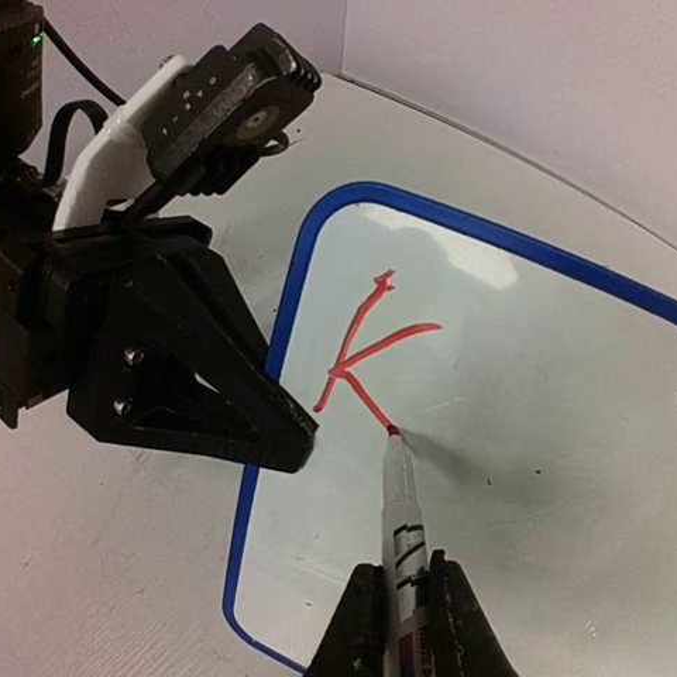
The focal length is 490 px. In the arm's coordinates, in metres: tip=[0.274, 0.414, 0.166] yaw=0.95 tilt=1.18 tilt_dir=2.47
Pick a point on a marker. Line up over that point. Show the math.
Marker: pixel (402, 509)
Spot straight below the gripper: (415, 582)
Offset right in the picture ≈ -0.002 m
Offset up in the picture ≈ 0.018 m
Picture right, in the arm's axes = (cos(yaw), sin(yaw)) = (cos(0.95), sin(0.95)) = (0.582, 0.813)
Picture up, in the arm's axes = (-sin(yaw), cos(yaw)) = (-0.813, 0.582)
Move = offset right * picture right + offset up * picture up = -0.002 * (0.582, 0.813) + 0.018 * (-0.813, 0.582) = (-0.016, 0.009) m
Target = tip + move = (0.274, 0.414) + (-0.016, 0.009) = (0.258, 0.423) m
Length of the move = sqrt((-0.016)^2 + 0.009^2) = 0.018 m
Already lined up (within 0.02 m)? 0.018 < 0.02, so yes
